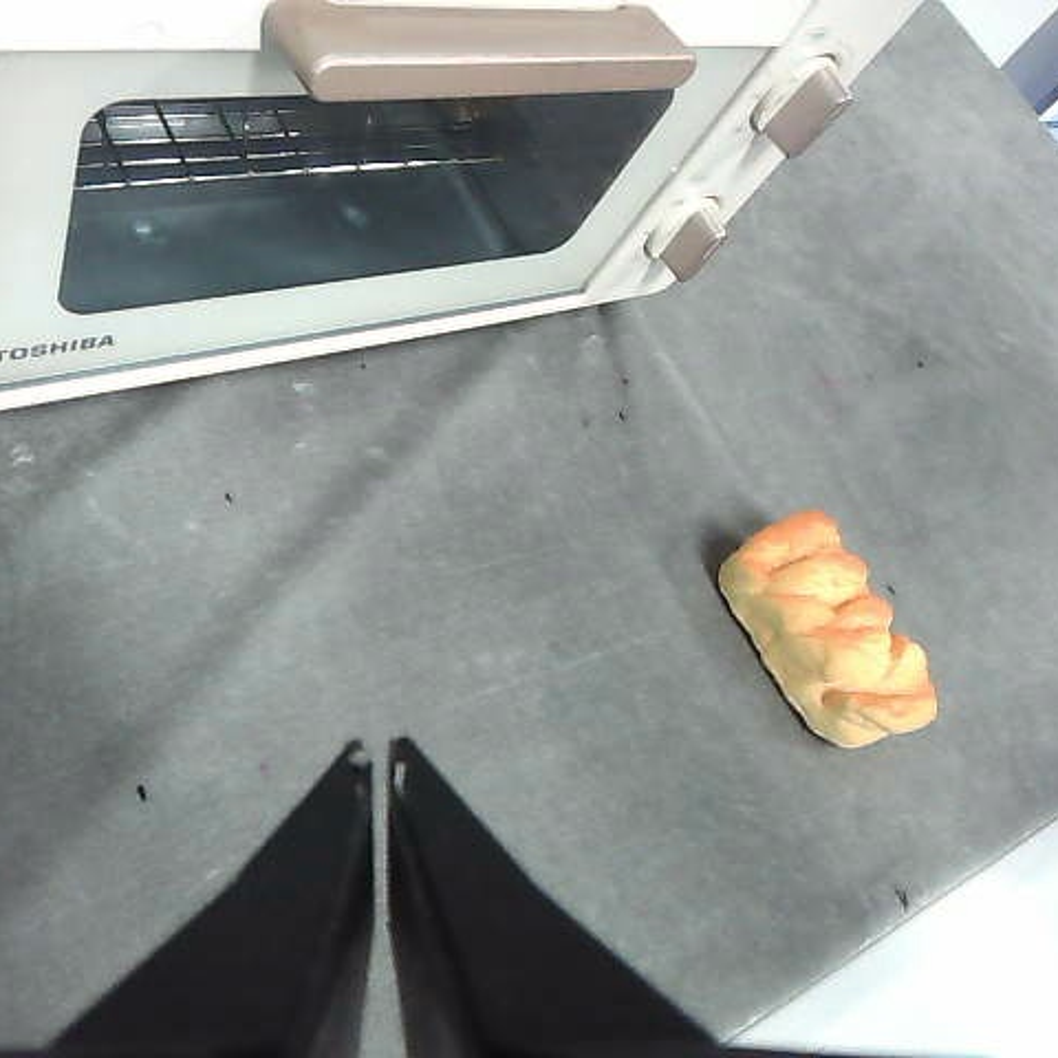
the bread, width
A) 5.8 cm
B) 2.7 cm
A)
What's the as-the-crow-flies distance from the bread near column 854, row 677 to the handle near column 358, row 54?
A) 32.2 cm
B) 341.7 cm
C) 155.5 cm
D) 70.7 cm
A)
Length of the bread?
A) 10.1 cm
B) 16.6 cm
A)
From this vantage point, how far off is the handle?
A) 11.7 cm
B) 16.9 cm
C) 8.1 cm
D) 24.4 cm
D)
